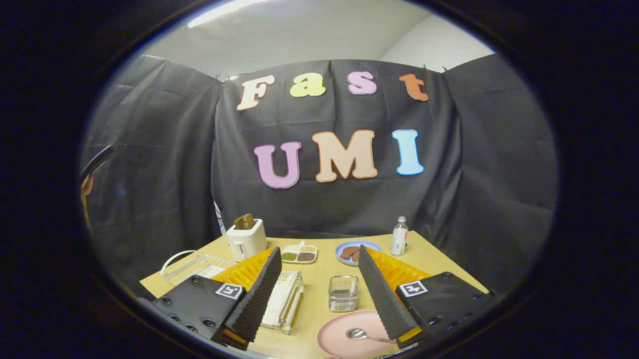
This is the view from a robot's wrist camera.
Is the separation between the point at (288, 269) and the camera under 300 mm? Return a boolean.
false
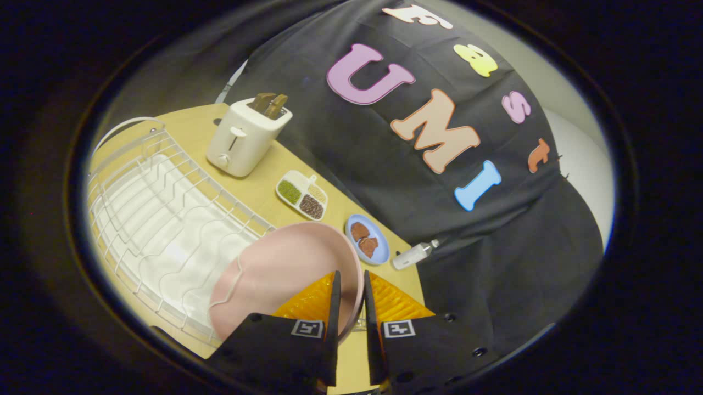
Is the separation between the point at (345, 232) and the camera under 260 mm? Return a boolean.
false
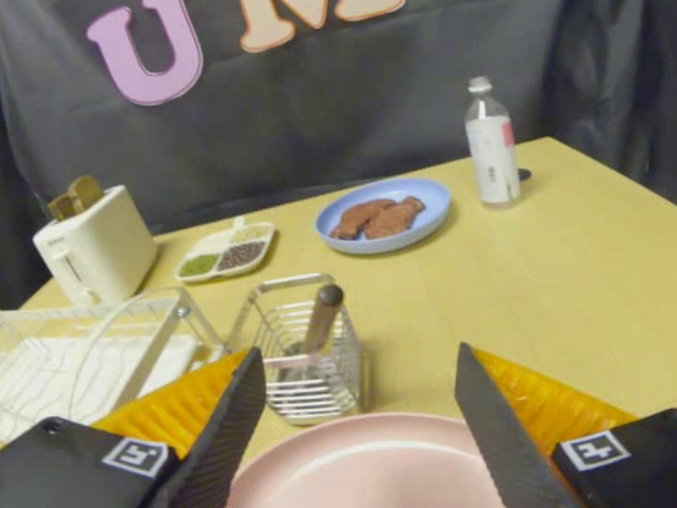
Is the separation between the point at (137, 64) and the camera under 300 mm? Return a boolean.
false
